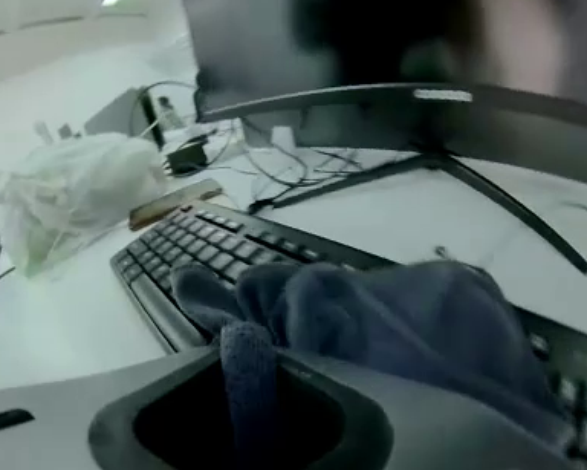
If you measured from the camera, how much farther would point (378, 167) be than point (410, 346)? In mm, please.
~149 millimetres
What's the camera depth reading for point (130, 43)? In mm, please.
~2642 millimetres
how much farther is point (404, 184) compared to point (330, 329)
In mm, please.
~138 millimetres
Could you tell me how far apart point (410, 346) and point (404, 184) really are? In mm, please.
~194 millimetres
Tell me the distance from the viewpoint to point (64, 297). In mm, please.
~180 millimetres
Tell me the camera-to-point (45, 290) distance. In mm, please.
~193 millimetres
